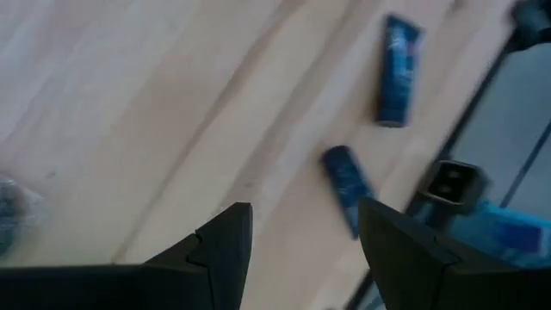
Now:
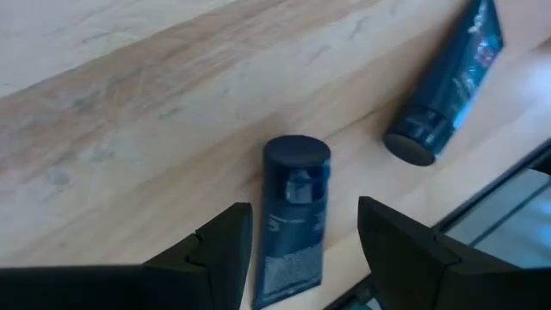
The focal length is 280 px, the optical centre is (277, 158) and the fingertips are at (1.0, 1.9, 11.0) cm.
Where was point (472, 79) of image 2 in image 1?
[406, 69]
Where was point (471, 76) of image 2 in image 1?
[404, 68]
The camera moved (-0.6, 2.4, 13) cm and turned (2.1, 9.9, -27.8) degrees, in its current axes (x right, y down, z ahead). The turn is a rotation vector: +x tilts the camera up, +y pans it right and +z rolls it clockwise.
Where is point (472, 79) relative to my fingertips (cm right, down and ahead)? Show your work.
Same point in image 1: (406, 69)
Lens distortion: small
Without the rotation = (406, 69) rotated by (-2.1, -9.9, 27.8) degrees = (374, 139)
Parallax in x = 374 - 472 = -98 px
Pixels from centre = 374 - 277 = 97 px
Depth = (focal length * move right - pixels from centre * move ahead) / parallax = (280 * (-0.6) - 97 * 13) / (-98) = (-168 - 1261) / (-98) = -1429 / (-98) = 14.6 cm
Right of the camera = (x - centre x) * depth / focal length = (472 - 277) * 14.6 / 280 = 10.2 cm
Down from the camera = (y - centre y) * depth / focal length = (79 - 158) * 14.6 / 280 = -4.1 cm
Offset = (right, down, depth) - fingertips = (10.2, -4.1, 14.6) - (1.0, 1.9, 11.0) = (9.2, -6.0, 3.6) cm
Between the fingers? no
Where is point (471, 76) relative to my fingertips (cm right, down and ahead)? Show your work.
Same point in image 1: (404, 68)
Lens distortion: small
Without the rotation = (404, 68) rotated by (-2.1, -9.9, 27.8) degrees = (373, 138)
Parallax in x = 373 - 471 = -98 px
Pixels from centre = 373 - 277 = 96 px
Depth = (focal length * move right - pixels from centre * move ahead) / parallax = (280 * (-0.6) - 96 * 13) / (-98) = (-168 - 1248) / (-98) = -1416 / (-98) = 14.4 cm
Right of the camera: about 10.1 cm
Down from the camera: about -4.3 cm
Offset = (right, down, depth) - fingertips = (10.1, -4.3, 14.4) - (1.0, 1.9, 11.0) = (9.1, -6.2, 3.4) cm
Between the fingers? no
